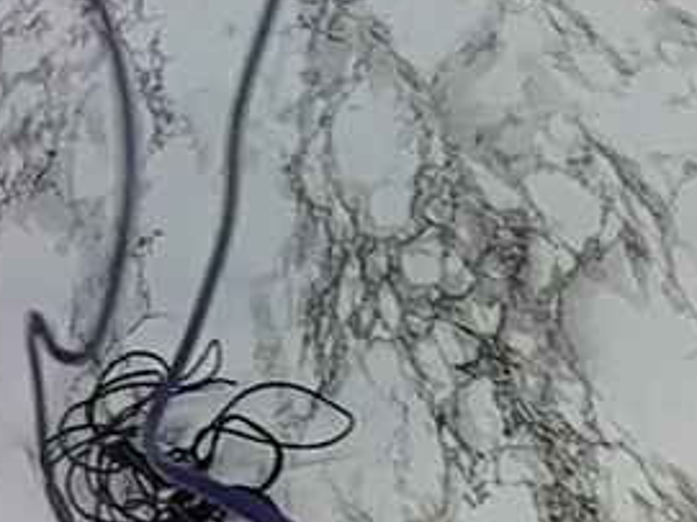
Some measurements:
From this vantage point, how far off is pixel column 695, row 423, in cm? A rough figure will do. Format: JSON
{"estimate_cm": 43}
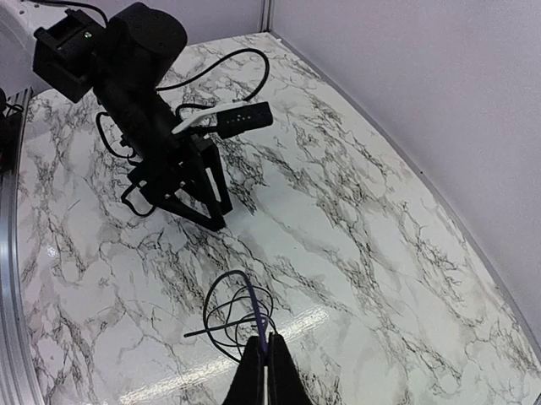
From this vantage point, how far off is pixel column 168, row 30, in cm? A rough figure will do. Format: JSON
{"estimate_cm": 22}
